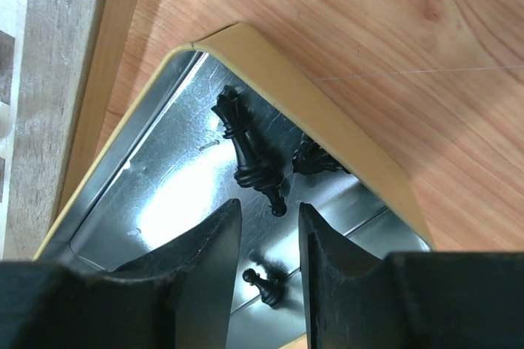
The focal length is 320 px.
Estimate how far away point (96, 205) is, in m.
0.183
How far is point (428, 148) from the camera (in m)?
0.145
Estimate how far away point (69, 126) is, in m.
0.133
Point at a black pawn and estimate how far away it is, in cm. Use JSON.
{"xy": [269, 286], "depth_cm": 18.8}
